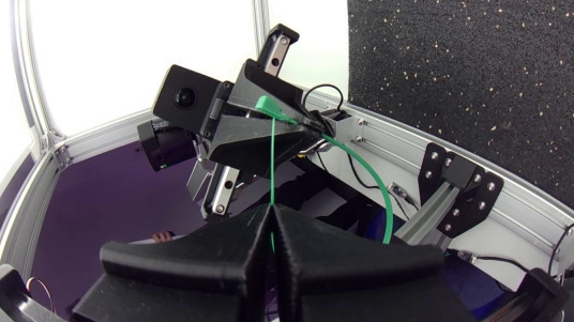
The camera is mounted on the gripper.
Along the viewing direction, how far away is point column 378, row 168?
21.5 in
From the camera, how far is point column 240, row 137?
5.2 in
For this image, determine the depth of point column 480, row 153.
12.3 in
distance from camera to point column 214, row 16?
24.8 in
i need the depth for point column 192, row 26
23.8 in
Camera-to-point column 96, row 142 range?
21.2 in
